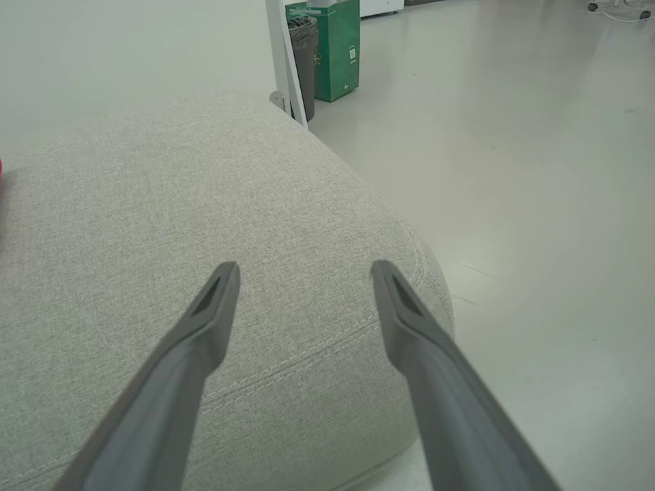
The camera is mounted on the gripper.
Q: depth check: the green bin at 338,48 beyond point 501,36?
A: No
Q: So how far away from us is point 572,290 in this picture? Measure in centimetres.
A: About 71.6 cm.
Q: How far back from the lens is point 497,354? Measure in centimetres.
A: It's about 62.1 cm away.
